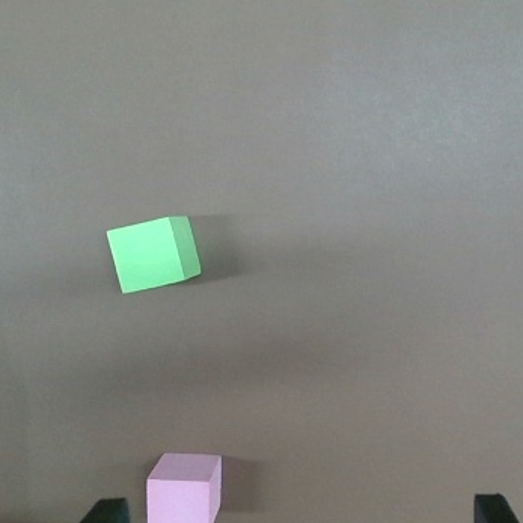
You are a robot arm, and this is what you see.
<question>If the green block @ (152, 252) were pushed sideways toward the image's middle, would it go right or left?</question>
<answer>right</answer>
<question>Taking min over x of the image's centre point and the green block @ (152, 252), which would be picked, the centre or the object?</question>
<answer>the object</answer>
